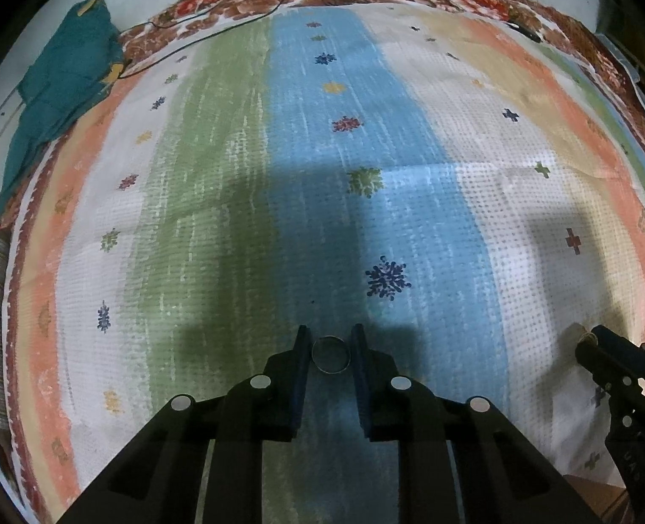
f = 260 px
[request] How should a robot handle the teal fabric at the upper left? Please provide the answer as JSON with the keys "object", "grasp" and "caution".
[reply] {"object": "teal fabric", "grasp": "pinch a raised fold gently and lift slowly", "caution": "avoid catching the cloth beneath it or the nearby cable"}
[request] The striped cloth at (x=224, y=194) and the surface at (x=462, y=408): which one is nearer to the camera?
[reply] The surface at (x=462, y=408).
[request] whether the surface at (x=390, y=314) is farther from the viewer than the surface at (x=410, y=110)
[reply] No.
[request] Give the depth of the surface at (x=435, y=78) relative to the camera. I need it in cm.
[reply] 17.8 centimeters.
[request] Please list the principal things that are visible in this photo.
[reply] A striped cloth, a teal fabric, a thin ring, a dark cable and black gripper parts are visible.
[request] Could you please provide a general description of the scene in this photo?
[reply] The photo looks down on a surface covered by a cloth with green, blue, white, orange and yellow stripes and small scattered motifs. Black gripper jaws extend in from the bottom edge and appear to hold a thin ring between their tips. A crumpled teal fabric lies at the upper left, and another black mechanical part is visible at the lower right.
